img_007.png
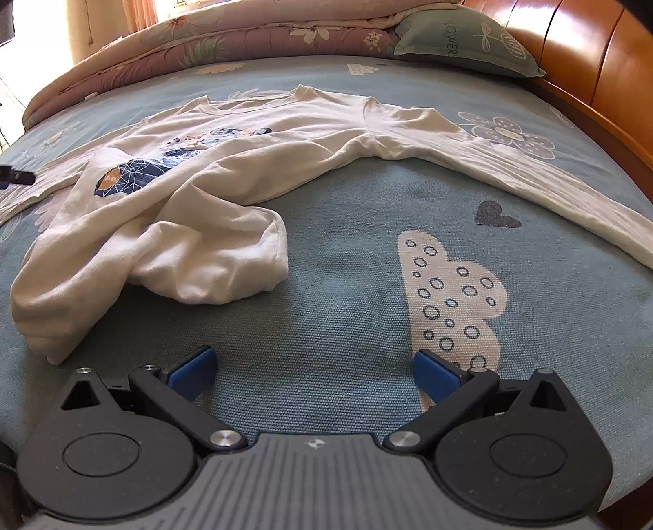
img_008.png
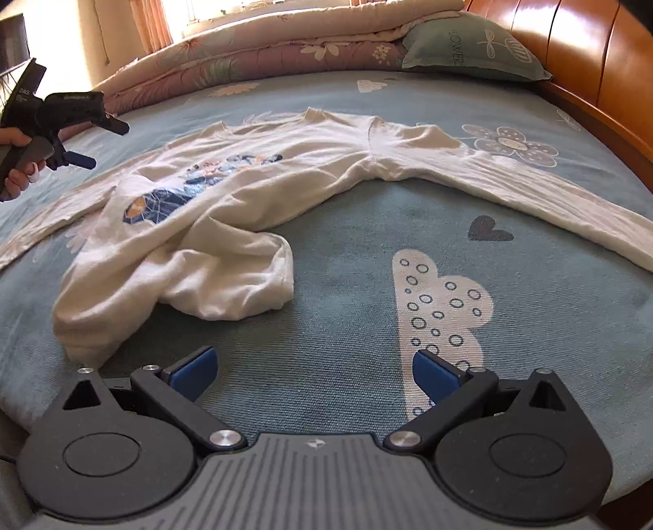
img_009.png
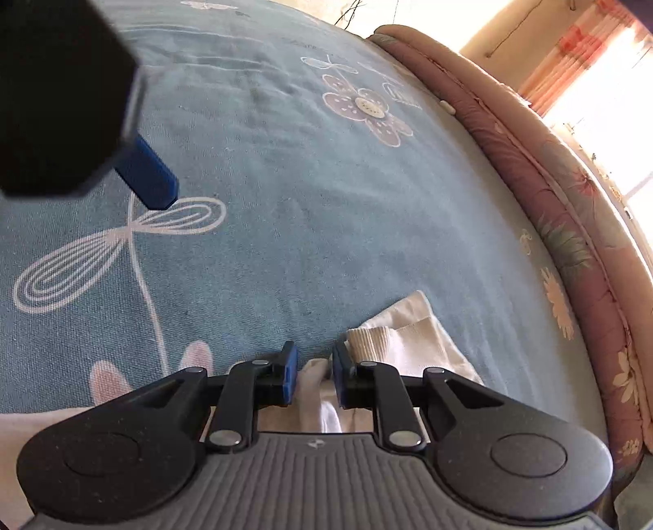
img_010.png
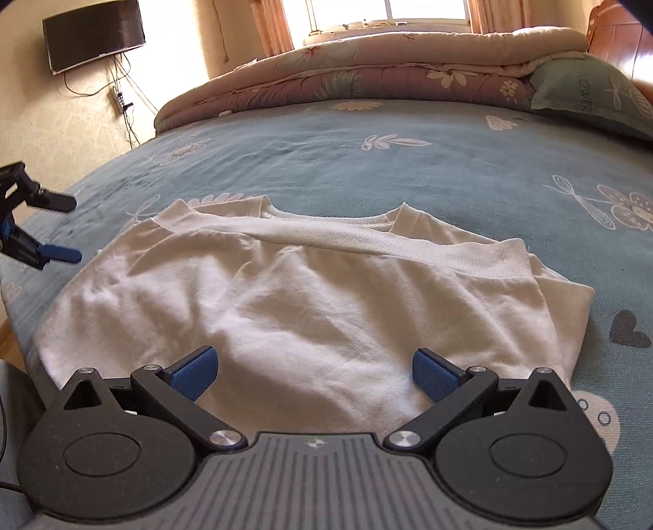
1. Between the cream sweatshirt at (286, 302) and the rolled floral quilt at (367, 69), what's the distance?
about 0.897m
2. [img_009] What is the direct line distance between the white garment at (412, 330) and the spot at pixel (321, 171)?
about 0.158m
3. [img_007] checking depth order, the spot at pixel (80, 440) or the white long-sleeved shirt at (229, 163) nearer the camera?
the spot at pixel (80, 440)
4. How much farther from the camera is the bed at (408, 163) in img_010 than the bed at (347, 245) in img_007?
0.163m
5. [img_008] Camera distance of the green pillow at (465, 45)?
about 0.552m
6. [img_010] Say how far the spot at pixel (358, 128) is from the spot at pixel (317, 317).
about 0.482m
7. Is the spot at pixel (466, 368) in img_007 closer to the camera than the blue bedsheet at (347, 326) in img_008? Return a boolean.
true
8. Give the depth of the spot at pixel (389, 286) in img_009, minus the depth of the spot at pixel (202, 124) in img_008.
-0.286m
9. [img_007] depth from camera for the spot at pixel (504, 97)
about 0.488m
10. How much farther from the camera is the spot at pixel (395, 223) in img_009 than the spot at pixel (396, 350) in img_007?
0.126m
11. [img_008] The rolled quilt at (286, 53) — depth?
about 0.748m
